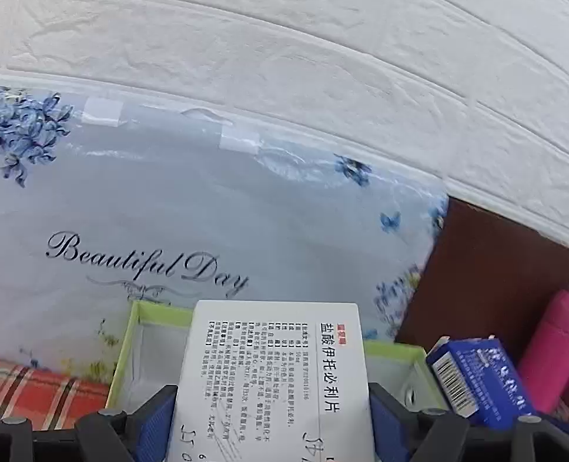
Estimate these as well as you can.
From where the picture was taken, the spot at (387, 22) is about 12.8 inches away.
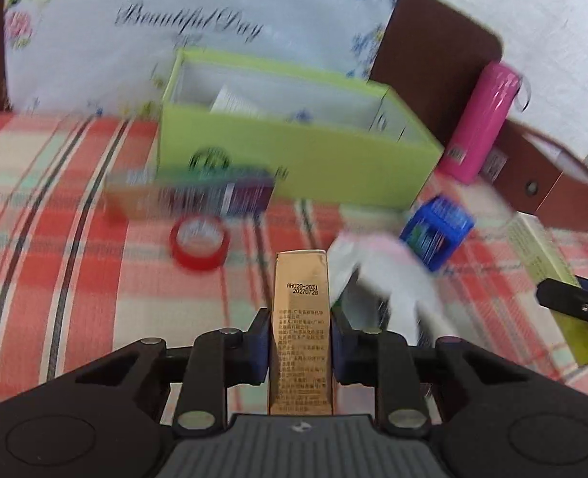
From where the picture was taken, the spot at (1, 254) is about 8.4 inches away.
